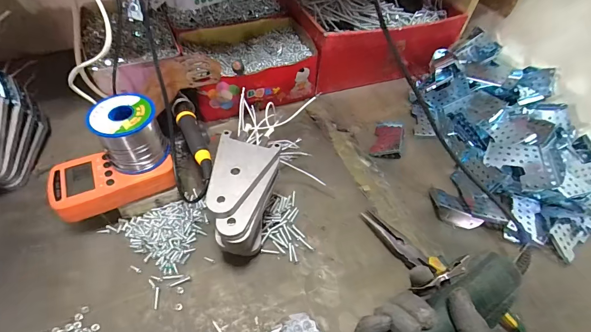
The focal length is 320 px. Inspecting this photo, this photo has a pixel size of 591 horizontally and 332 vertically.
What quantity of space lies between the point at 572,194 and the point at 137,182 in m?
0.55

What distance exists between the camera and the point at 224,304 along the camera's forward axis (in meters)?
0.34

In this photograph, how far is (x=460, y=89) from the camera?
1.719ft

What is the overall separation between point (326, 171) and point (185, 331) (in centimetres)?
26.7

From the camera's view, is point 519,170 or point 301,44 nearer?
point 519,170

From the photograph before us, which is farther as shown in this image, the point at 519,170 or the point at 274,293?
the point at 519,170

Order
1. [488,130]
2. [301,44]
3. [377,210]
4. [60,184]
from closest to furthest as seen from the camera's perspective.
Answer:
[60,184] → [377,210] → [488,130] → [301,44]

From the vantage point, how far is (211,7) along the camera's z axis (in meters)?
0.60

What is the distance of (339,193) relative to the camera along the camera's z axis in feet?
1.45

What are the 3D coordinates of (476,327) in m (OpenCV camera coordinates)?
(0.141, 0.126, 0.248)

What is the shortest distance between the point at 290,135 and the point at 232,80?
0.12 m

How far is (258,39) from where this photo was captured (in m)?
0.58

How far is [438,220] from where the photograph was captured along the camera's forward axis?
42.4 cm

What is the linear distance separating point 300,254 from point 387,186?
0.16m

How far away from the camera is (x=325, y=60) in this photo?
0.52 m

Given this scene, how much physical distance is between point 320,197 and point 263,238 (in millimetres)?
98

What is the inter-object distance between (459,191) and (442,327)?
0.794ft

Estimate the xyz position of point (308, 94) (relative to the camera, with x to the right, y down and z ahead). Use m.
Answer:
(0.023, -0.126, 0.562)

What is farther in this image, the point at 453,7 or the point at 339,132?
the point at 453,7

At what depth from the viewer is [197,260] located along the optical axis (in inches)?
14.55

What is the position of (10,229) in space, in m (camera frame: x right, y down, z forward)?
(-0.339, 0.076, 0.378)

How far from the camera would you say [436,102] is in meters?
0.55

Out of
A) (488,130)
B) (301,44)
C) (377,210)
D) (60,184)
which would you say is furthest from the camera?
(301,44)
